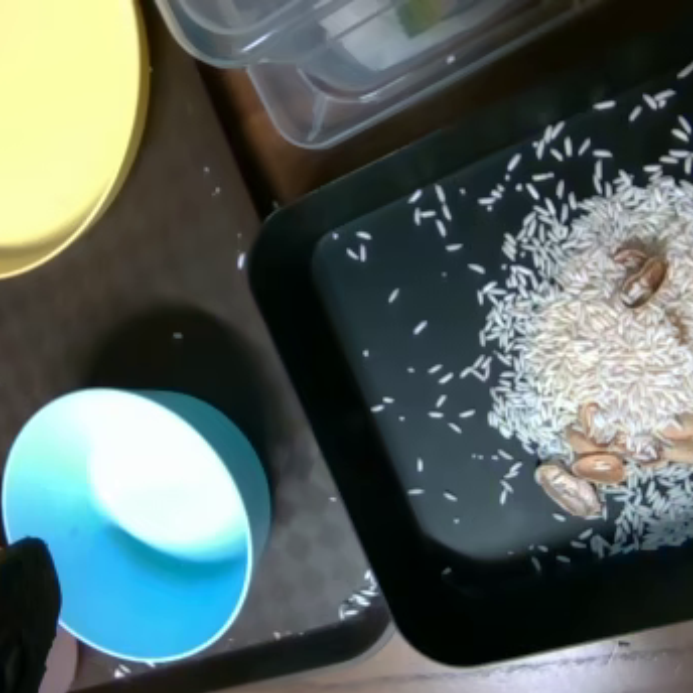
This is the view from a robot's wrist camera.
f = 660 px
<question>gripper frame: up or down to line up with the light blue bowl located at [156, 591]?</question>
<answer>Down.</answer>
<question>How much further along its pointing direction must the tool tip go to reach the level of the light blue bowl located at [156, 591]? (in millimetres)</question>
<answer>163 mm.</answer>
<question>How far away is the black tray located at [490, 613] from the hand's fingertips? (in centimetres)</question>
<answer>19.8 cm.</answer>
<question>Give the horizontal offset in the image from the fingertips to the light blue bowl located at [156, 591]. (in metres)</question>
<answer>Left: 0.103 m.</answer>
